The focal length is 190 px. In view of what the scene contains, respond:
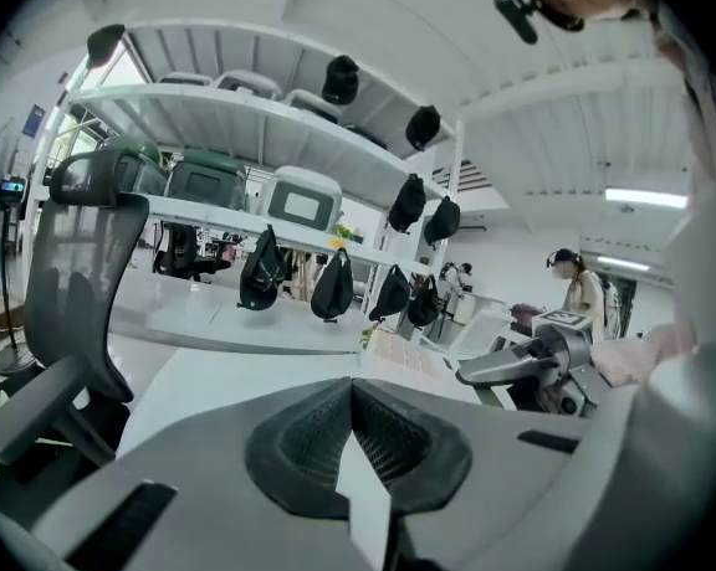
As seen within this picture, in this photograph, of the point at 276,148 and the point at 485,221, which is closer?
the point at 276,148

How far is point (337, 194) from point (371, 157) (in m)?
0.221

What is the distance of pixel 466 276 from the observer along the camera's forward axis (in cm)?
418.6

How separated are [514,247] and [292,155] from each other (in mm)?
4496

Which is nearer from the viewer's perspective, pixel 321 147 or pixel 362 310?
pixel 321 147

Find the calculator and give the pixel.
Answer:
(412,353)

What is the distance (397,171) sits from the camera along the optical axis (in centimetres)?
79.7

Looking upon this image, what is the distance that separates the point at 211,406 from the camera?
239mm

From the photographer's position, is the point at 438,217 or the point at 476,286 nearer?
the point at 438,217

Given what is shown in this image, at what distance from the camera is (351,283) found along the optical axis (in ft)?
2.299

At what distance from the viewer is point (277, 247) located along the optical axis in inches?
22.51

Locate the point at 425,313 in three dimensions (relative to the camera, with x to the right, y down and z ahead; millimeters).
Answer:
(343, 140, 919)

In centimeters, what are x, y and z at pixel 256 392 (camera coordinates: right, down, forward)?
(-20.4, 21.9, 31.8)

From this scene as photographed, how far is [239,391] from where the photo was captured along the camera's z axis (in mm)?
303

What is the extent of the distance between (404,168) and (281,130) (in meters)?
0.552

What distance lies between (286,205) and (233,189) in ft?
0.751

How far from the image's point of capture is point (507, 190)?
235.7cm

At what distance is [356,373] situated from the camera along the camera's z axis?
1.643 feet
